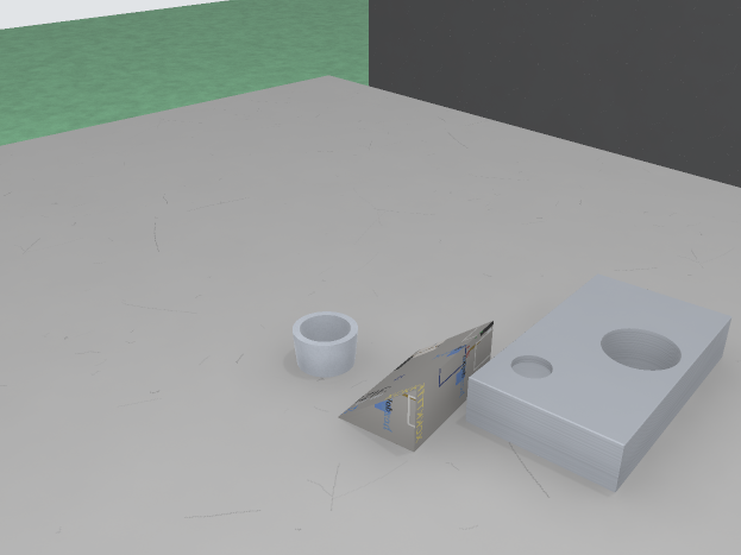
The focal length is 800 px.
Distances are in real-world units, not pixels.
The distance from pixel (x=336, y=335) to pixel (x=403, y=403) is 9.4 centimetres.
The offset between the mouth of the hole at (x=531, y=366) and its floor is 0.4 centimetres.
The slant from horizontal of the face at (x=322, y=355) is 86°.
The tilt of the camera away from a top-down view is 62°.
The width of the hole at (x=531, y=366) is 2.0 centimetres.
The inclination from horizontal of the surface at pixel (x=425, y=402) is 90°.
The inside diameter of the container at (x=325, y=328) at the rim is 2.8 centimetres.
